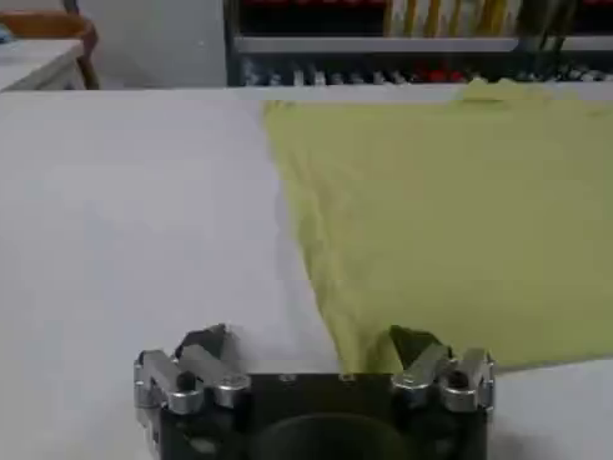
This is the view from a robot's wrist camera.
Operator: Estimate the camera's range to the surface at (256, 169). Use inches. A rough figure will do. Use a full sentence.
Robot: The image puts the surface at (256, 169) at a depth of 15 inches.
Operator: Where along the depth axis is the surface at (554, 136), counting from the camera? Use inches. A rough figure will do. Use a full sentence.
Robot: As far as I can tell, the surface at (554, 136) is 19 inches from the camera.
Operator: How far are the surface at (346, 100) and the surface at (601, 381) from each other? Use inches. A rough figure will do. Use a full sentence.
Robot: A string stretched from the surface at (346, 100) to the surface at (601, 381) would measure 17 inches.
Operator: Say which is nearer to the lens: the surface at (601, 381) or the surface at (500, 143). Use a full sentence.
Robot: Of the two, the surface at (601, 381) and the surface at (500, 143), the one nearest the camera is the surface at (601, 381).
Operator: the depth at the surface at (232, 396)? Use inches. A rough figure will do. Use a full sentence.
Robot: The surface at (232, 396) sits 5 inches from the camera.
Operator: Which is more close to camera, the surface at (346, 100) or the surface at (440, 315)? Use a full sentence.
Robot: For the surface at (346, 100) versus the surface at (440, 315), closer to the camera is the surface at (440, 315).
Operator: Estimate the true distance between the surface at (232, 396) and the surface at (440, 315). Use inches. A rough figure will do. Use a full sentence.
Robot: A string stretched from the surface at (232, 396) to the surface at (440, 315) would measure 6 inches.
